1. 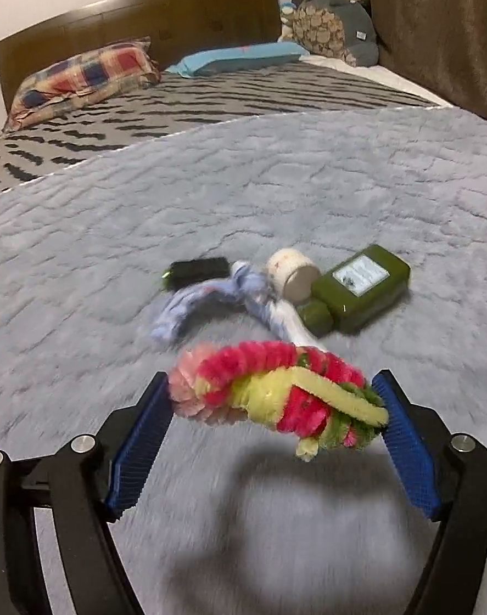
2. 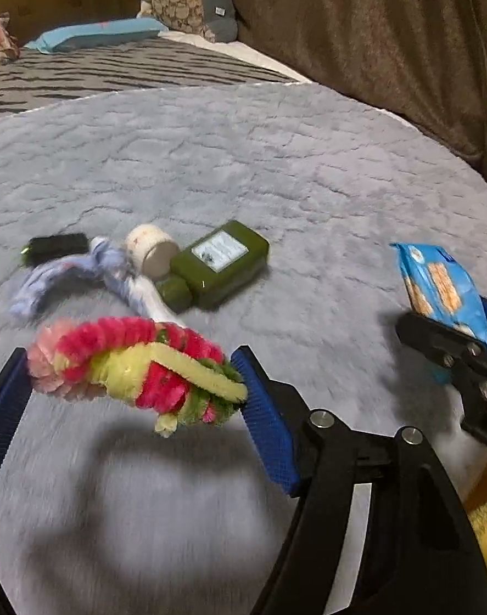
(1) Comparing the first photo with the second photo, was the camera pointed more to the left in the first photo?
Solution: Yes
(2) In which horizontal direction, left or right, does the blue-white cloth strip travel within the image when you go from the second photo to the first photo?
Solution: Right
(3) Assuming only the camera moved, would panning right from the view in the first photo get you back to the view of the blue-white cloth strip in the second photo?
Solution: Yes
